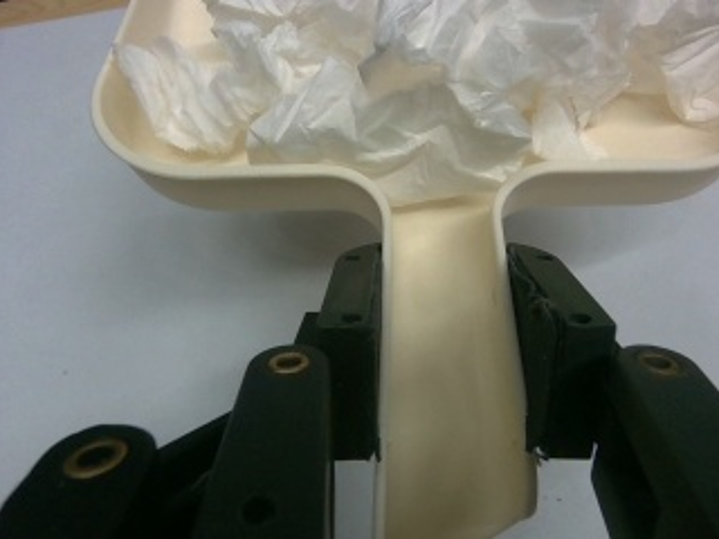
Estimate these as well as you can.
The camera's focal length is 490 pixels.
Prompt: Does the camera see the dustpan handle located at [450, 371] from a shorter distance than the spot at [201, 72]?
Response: Yes

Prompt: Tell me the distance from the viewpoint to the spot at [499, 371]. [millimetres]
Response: 90 mm

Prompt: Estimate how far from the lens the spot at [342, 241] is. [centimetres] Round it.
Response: 20 cm

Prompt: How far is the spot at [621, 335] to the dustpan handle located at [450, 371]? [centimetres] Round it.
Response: 10 cm

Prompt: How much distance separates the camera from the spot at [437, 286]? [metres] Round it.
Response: 0.10 m

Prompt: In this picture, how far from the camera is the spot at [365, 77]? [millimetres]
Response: 112 mm

